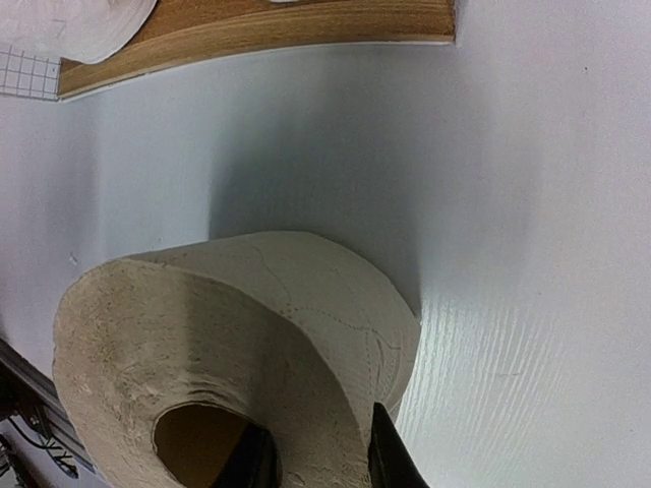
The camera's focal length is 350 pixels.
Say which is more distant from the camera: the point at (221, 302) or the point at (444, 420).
point at (444, 420)

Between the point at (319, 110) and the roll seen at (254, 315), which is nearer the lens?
roll seen at (254, 315)

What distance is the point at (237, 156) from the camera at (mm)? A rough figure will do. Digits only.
185

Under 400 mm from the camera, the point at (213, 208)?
Yes

